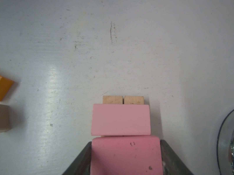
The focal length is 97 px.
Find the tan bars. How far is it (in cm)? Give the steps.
Pixel: (112, 100)
Edges: (102, 99), (122, 100)
Size in pixels = √((122 − 102)² + (100 − 99)²) = 20 px
Physical size ≈ 2.5 cm
Depth = focal length × physical size ÷ size in pixels = 97 × 2.5 ÷ 20 = 12.1 cm
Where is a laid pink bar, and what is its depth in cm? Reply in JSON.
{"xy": [121, 119], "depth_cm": 10.0}
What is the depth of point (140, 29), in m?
0.173
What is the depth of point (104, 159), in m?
0.084
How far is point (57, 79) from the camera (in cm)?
13.7
